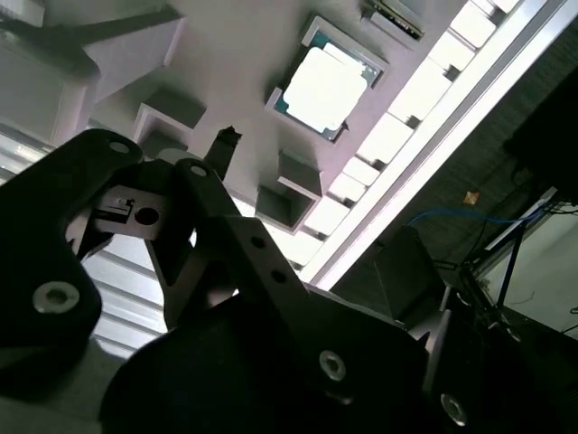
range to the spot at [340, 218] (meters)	0.302
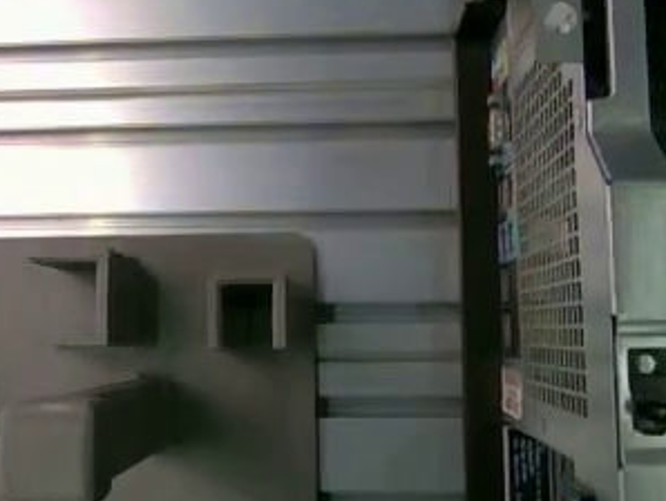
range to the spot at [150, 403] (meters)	0.340
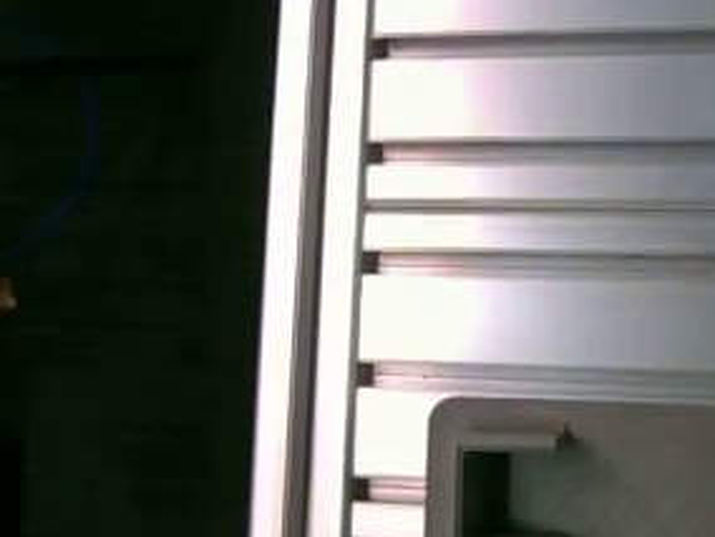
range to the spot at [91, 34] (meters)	1.295
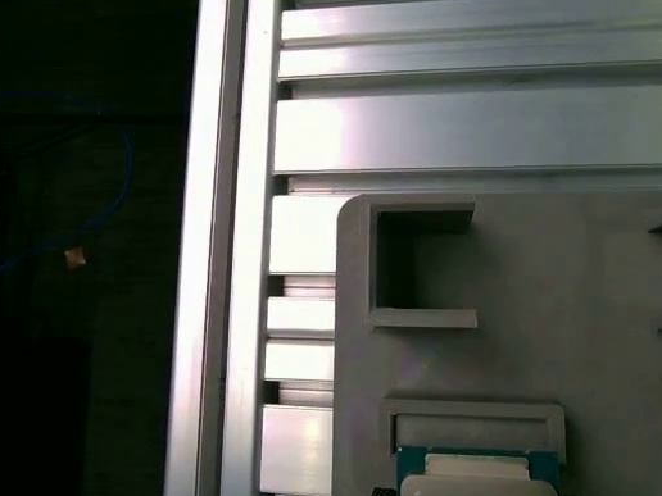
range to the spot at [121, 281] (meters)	1.069
